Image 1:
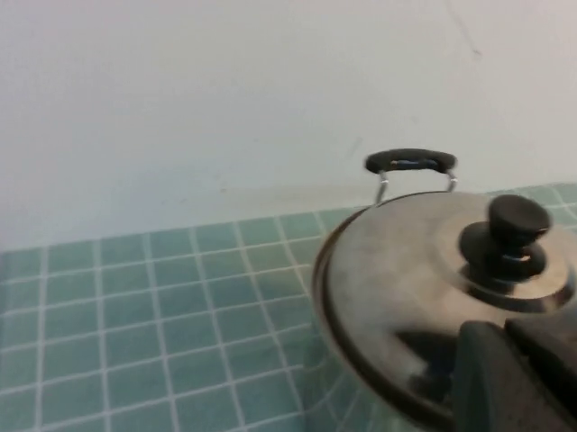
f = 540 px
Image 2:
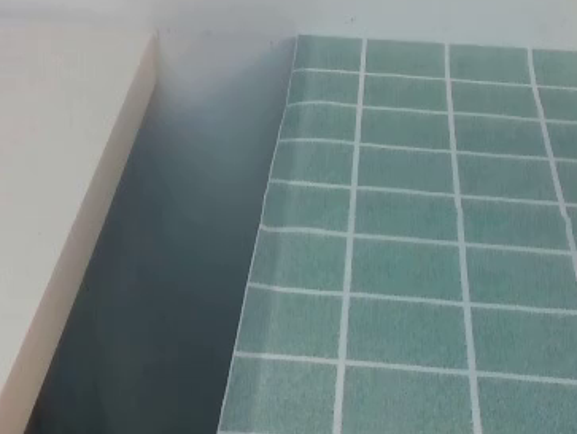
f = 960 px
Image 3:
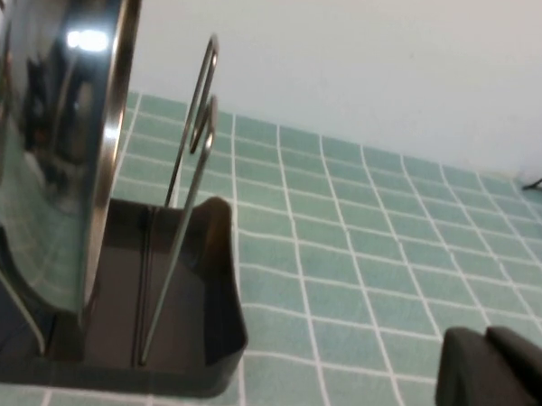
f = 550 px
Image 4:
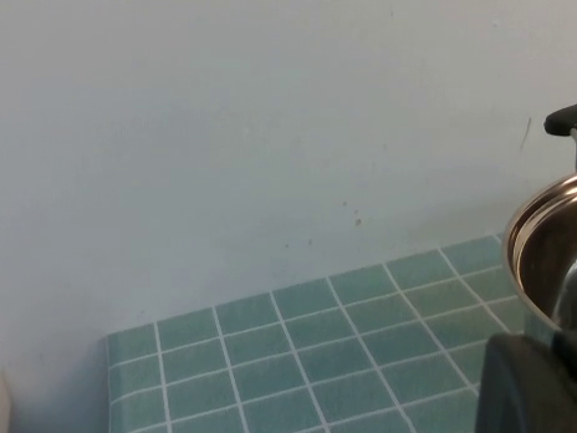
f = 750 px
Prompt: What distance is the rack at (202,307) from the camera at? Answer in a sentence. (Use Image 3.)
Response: The camera sees the rack at (202,307) at a depth of 373 mm.

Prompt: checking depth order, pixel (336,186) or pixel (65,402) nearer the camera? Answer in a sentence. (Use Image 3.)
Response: Of pixel (336,186) and pixel (65,402), the lower depth value goes to pixel (65,402).

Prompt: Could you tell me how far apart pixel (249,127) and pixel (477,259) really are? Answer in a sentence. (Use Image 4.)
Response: A string stretched from pixel (249,127) to pixel (477,259) would measure 231 mm.

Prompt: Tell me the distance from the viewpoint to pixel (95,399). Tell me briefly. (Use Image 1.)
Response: Looking through the camera, pixel (95,399) is about 431 mm away.

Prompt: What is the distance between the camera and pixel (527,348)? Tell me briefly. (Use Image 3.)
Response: Pixel (527,348) is at a depth of 104 mm.

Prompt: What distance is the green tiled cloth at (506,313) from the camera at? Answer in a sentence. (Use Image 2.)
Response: The photo places the green tiled cloth at (506,313) at a depth of 393 mm.

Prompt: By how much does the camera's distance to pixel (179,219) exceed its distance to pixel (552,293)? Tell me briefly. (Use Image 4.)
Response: The extra depth of pixel (179,219) over pixel (552,293) is 152 mm.

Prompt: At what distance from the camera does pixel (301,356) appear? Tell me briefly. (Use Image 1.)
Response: Pixel (301,356) is at a depth of 473 mm.

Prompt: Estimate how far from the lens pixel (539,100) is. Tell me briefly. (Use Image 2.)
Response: Along the camera's viewing axis, pixel (539,100) is 555 mm out.

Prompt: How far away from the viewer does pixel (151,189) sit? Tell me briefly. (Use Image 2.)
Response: Pixel (151,189) lies at roughly 690 mm from the camera.

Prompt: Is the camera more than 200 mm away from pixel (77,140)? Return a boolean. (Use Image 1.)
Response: True

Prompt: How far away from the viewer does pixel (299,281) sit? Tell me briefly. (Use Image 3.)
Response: Pixel (299,281) sits 433 mm from the camera.

